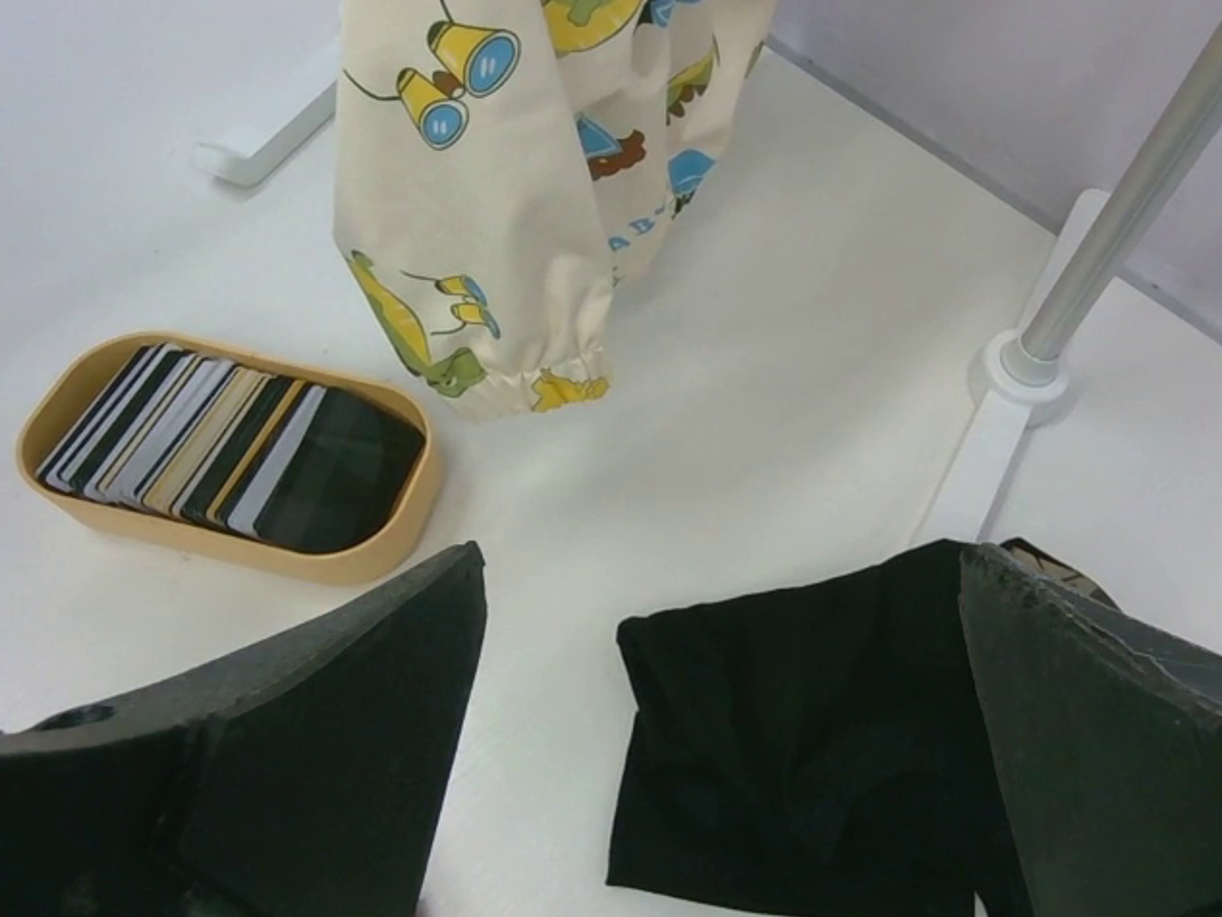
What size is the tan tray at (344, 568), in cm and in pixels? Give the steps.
Physical span ≈ 19.5 cm
Edges: (36, 407), (432, 503)
Span in pixels = √((432 - 36)² + (503 - 407)²) = 407 px
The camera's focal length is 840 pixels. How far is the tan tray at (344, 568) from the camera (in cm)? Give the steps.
Distance from the camera = focal length × physical span / span in pixels = 840 × 19.5 / 407 = 40.2 cm
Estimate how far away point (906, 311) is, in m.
0.554
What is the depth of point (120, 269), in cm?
50.3
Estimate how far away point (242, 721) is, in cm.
7.5
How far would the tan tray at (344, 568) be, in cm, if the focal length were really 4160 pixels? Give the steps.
Distance from the camera = focal length × physical span / span in pixels = 4160 × 19.5 / 407 = 199.3 cm
